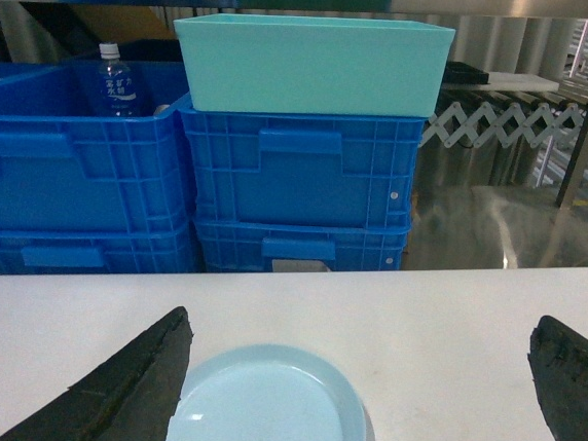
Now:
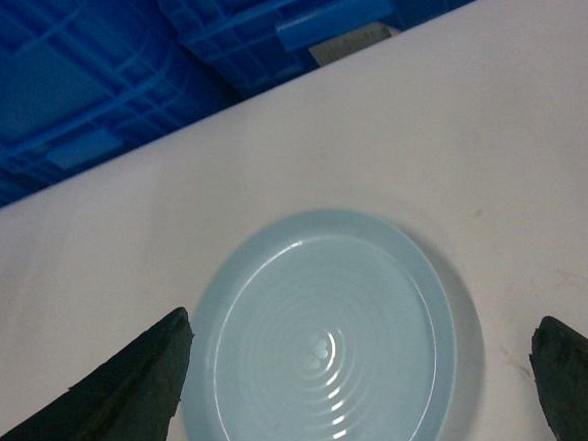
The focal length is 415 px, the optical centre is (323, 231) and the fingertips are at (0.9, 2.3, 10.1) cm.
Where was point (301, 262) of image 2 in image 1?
[252, 378]
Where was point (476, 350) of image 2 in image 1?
out of view
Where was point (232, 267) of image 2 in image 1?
[198, 371]
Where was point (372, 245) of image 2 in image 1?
[307, 375]
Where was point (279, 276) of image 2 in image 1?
[233, 384]
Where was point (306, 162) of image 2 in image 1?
[264, 320]
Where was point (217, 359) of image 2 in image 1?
[173, 433]
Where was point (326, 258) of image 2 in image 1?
[272, 378]
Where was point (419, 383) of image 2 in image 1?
out of view
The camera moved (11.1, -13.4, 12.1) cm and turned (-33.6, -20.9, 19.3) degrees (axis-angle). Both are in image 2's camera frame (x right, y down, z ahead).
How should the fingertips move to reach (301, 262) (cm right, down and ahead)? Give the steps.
Same point in image 1: (252, 378)
Lens distortion: small
Corrected for the turn = (252, 378) rotated by (33.6, 20.9, -19.3) degrees = (417, 117)
Disparity in y = 117 - 262 = -145 px
Pixels from centre = 117 - 231 = -114 px
Depth = (focal length · move down - pixels from centre · move ahead) / disparity = (415 · (-13.4) - (-114) · 12.1) / (-145) = (-5561 - (-1379.4)) / (-145) = -4181.6 / (-145) = 28.8 cm
Right of the camera = (x - centre x) · depth / focal length = (301 - 323) · 28.8 / 415 = -1.5 cm
Down from the camera = (y - centre y) · depth / focal length = (262 - 231) · 28.8 / 415 = 2.2 cm
Offset = (right, down, depth) - fingertips = (-1.5, 2.2, 28.8) - (0.9, 2.3, 10.1) = (-2.4, -0.1, 18.7) cm
Between the fingers? no
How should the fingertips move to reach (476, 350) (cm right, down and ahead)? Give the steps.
Same point in image 1: out of view, so can't triangulate
Depth by eye ≈ 21.5 cm
Right of the camera = (x - centre x) · depth / focal length = (476 - 323) · 21.5 / 415 = 7.9 cm
Down from the camera = (y - centre y) · depth / focal length = (350 - 231) · 21.5 / 415 = 6.2 cm
Offset = (right, down, depth) - fingertips = (7.9, 6.2, 21.5) - (0.9, 2.3, 10.1) = (7.0, 3.9, 11.4) cm
Between the fingers? no
